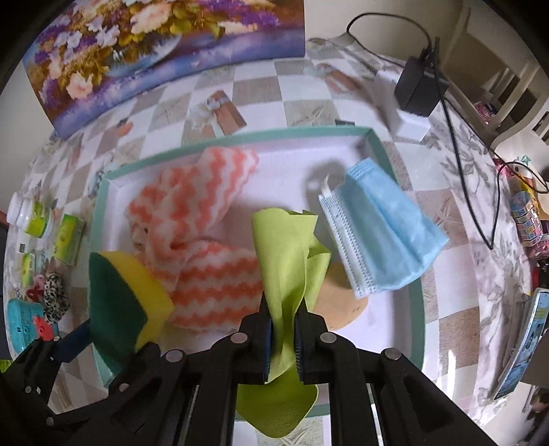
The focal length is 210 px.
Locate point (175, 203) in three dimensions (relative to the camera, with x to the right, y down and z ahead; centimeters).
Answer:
(-7.1, -2.6, 13.1)

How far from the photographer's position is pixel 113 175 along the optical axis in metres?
0.176

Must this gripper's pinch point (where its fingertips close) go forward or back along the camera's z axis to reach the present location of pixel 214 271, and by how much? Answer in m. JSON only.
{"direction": "forward", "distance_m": 0.019}

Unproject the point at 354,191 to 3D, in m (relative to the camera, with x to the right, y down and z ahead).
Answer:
(0.055, -0.036, 0.142)

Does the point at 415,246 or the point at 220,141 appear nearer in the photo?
the point at 415,246

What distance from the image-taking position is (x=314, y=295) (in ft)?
0.409

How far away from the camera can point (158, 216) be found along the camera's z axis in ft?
0.427

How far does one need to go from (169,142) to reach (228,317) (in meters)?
0.212

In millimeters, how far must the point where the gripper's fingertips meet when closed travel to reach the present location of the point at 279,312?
35

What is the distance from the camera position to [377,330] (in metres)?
0.153

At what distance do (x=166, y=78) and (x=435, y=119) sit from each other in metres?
0.454

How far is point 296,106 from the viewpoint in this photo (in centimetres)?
21.2

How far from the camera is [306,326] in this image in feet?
0.280

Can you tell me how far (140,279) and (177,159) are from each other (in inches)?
5.13

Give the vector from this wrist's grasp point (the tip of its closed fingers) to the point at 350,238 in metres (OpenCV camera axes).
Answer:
(0.049, -0.039, 0.012)

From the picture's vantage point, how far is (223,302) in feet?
0.486

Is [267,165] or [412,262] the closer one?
[412,262]

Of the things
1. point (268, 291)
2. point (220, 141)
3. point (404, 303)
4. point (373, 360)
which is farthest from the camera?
point (220, 141)

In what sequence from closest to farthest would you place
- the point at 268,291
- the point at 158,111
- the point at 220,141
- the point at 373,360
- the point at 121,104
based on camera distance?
the point at 373,360 → the point at 268,291 → the point at 220,141 → the point at 158,111 → the point at 121,104

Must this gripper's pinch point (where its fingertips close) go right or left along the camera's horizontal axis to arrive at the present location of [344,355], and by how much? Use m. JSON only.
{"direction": "right", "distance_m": 0.023}

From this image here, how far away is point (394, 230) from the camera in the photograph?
0.407 ft

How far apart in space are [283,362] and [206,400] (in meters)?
0.059

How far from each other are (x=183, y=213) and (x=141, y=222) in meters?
0.054

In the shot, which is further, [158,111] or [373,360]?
[158,111]

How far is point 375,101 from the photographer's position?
0.217 m

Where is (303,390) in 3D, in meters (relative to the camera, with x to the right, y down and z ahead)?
(0.014, 0.081, 0.094)

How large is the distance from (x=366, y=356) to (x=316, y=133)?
18.1cm
